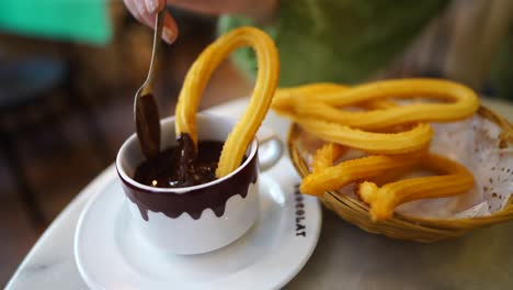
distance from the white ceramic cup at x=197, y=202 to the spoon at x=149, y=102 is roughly eighty-eight millimetres
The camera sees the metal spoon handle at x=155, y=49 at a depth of four hundred millimetres.
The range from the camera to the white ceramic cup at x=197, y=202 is three hundred sixty-three millimetres.
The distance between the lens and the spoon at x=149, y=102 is four hundred fourteen millimetres.
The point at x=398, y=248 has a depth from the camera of four hundred eight millimetres.
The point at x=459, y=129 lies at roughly four hundred sixty-three millimetres from the camera.
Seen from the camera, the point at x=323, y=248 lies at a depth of four hundred eleven millimetres.
